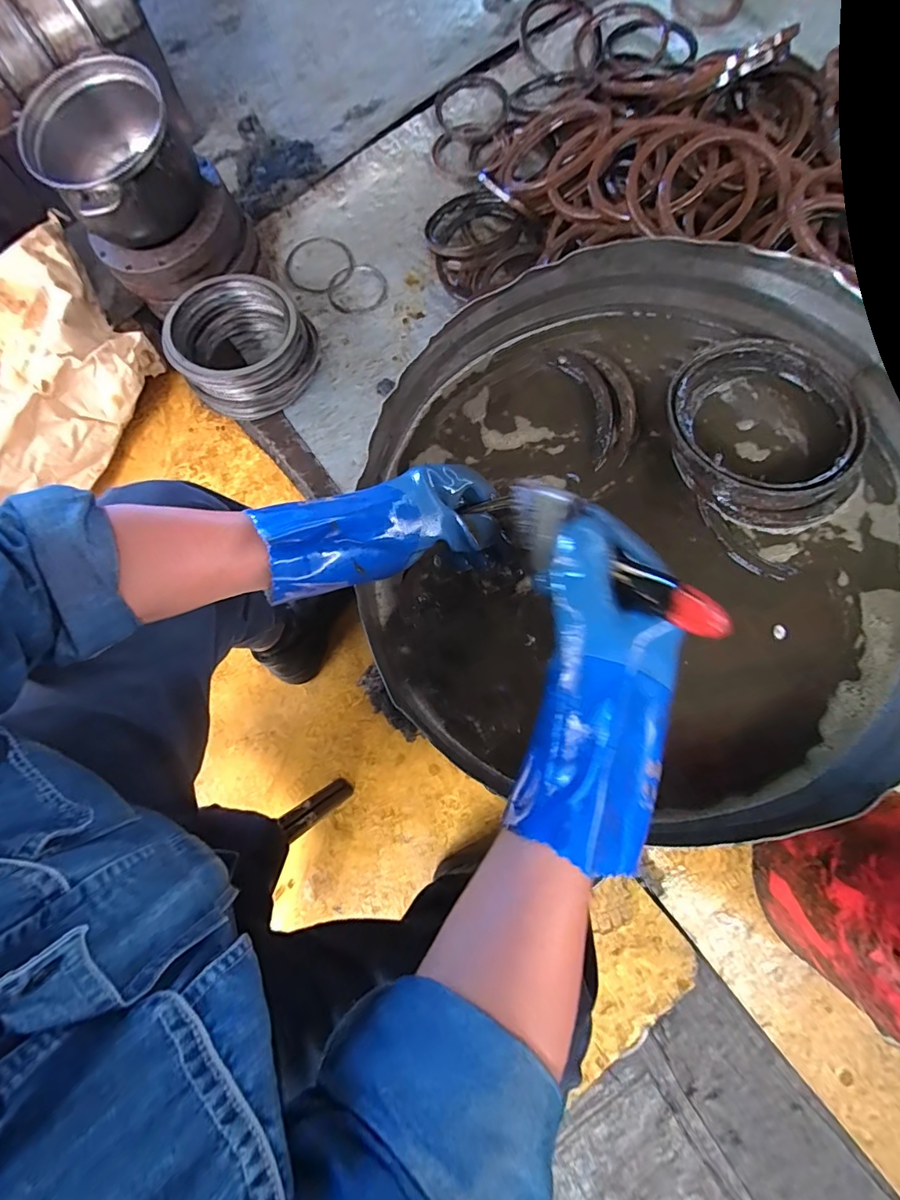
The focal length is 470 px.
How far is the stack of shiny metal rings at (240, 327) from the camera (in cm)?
83.9
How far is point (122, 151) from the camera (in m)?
0.658
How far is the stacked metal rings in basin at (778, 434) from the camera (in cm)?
50.7
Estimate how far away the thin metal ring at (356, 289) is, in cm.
94.9
